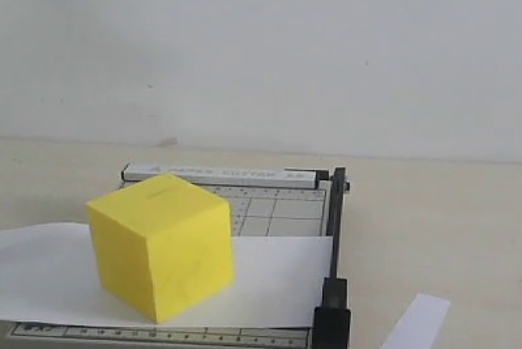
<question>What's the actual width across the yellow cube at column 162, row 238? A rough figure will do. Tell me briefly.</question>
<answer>To grasp the yellow cube at column 162, row 238, the gripper must open about 0.09 meters.</answer>
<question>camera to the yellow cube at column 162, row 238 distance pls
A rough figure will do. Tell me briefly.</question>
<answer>The yellow cube at column 162, row 238 is at a depth of 0.36 meters.</answer>
